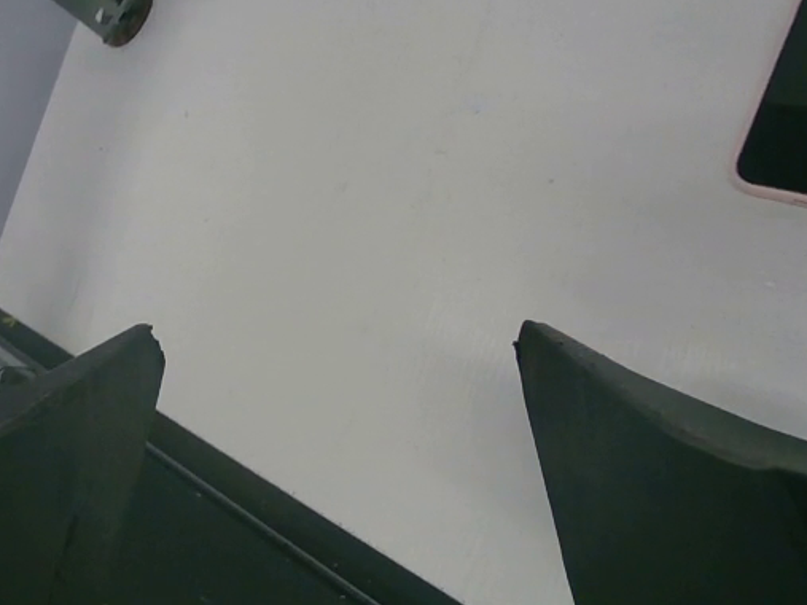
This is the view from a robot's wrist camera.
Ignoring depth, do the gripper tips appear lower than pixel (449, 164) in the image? Yes.
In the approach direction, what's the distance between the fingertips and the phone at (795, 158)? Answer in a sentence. For the fingertips to be even with the phone at (795, 158), the arm must advance 156 millimeters.
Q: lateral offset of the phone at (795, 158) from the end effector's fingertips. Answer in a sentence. The side-to-side move that centers the gripper on the phone at (795, 158) is 227 millimeters to the right.
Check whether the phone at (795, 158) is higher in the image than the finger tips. Yes.
